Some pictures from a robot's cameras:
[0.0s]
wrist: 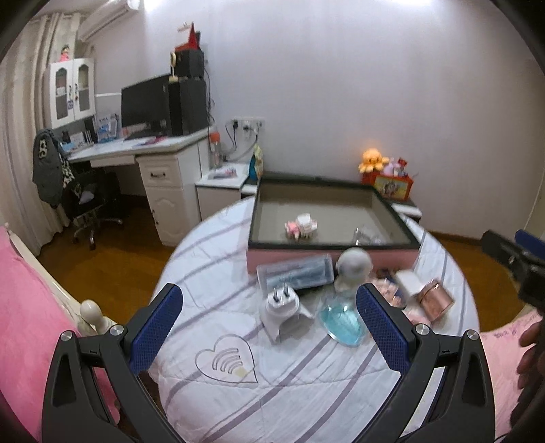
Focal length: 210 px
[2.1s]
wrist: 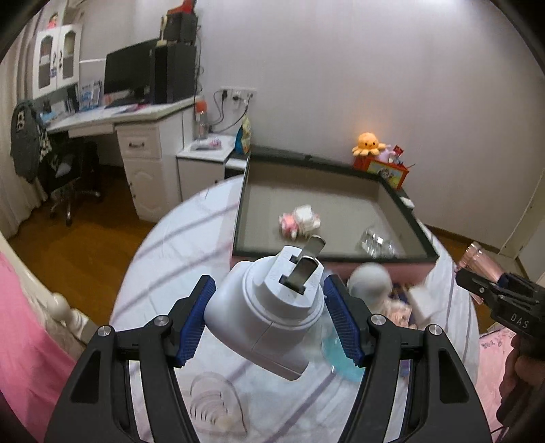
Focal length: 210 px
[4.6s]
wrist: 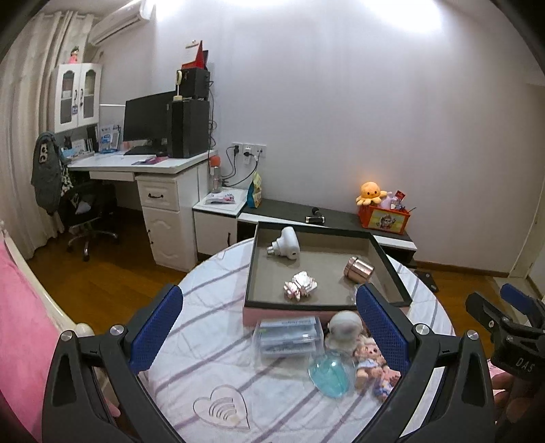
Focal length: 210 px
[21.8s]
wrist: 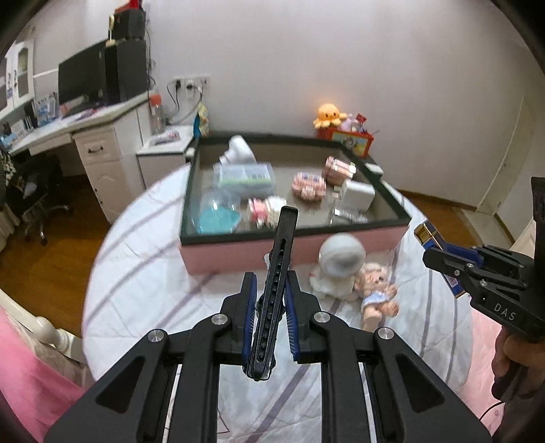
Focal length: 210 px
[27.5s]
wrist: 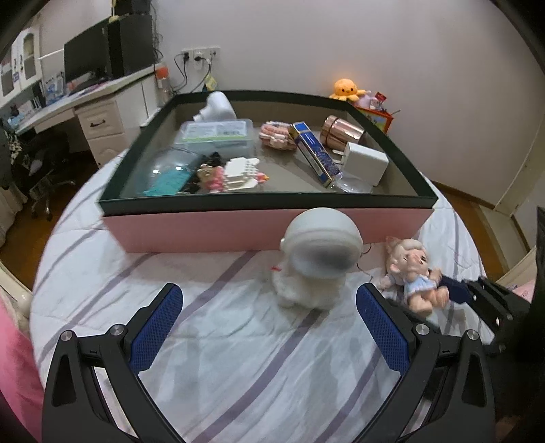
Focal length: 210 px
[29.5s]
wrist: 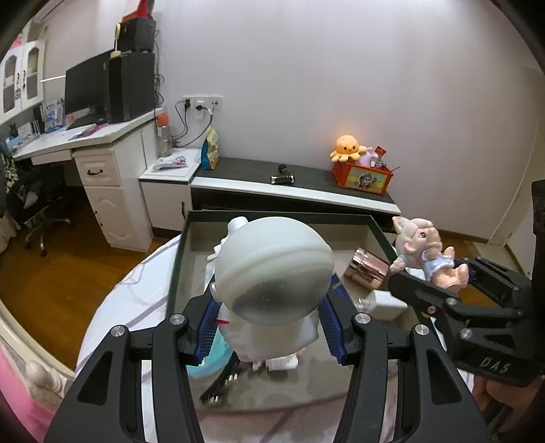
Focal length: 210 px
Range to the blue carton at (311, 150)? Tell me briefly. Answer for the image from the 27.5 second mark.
209 mm from the camera.
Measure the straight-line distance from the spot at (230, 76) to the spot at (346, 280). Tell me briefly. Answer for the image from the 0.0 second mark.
~1466 mm
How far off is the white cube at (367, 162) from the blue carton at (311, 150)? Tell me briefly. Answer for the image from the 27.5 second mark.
approx 62 mm
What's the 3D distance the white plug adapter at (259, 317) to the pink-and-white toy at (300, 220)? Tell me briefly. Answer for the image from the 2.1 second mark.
Estimated: 222 mm.
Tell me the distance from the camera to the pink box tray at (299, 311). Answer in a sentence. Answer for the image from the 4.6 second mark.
That's 275 mm.
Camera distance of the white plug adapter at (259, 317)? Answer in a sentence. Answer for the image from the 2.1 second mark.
It's roughly 70 mm from the lens.
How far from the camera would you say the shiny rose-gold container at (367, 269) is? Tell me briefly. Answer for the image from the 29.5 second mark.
Looks like 243 mm.
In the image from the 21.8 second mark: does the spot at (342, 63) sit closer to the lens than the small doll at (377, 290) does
No
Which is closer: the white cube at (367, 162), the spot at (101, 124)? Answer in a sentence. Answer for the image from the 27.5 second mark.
The white cube at (367, 162) is closer.
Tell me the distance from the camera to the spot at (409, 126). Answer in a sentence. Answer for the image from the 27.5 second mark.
I'd estimate 1157 mm.
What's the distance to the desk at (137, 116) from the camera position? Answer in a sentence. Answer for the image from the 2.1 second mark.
The camera is 783 mm from the desk at (137, 116).
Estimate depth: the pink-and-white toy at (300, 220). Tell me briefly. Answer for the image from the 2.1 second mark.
Maybe 283 mm.
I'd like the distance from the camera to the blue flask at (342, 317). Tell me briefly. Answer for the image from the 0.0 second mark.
Roughly 239 mm.
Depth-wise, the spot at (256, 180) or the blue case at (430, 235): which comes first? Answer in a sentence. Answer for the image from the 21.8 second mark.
The closer one is the blue case at (430, 235).
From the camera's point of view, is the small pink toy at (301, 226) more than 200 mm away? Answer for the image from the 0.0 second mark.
Yes
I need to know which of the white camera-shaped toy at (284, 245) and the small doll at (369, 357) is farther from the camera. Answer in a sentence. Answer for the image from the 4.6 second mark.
The white camera-shaped toy sits farther back.
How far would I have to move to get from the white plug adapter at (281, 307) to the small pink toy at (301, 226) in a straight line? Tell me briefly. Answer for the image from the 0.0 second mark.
Best guess: 180 mm.
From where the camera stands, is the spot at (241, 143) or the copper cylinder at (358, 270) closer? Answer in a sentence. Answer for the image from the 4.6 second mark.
The copper cylinder at (358, 270) is closer to the camera.
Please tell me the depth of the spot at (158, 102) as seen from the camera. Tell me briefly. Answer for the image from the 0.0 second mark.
Looks like 1175 mm.
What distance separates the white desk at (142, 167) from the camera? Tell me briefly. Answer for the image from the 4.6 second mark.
Depth: 1009 mm.
